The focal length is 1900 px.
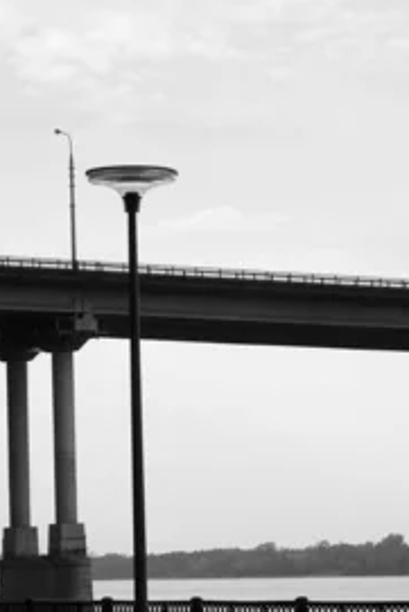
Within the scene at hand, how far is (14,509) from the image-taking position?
207 ft

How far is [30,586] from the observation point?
196 feet

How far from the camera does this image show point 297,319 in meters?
67.3

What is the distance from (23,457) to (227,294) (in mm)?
9055

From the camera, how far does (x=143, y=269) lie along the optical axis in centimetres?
6506

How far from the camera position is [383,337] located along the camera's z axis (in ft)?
236

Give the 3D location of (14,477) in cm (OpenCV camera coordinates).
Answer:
(-632, 571, 6311)

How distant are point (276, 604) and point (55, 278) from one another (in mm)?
39280

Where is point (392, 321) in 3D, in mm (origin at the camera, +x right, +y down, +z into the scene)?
(6761, 578, 69029)

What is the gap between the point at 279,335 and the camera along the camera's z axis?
68956 millimetres

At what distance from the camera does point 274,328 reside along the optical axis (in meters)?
67.5

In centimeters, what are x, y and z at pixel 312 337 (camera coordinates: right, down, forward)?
(396, 116, 6979)

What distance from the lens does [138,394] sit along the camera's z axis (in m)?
15.2

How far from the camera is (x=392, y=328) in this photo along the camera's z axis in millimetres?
69199
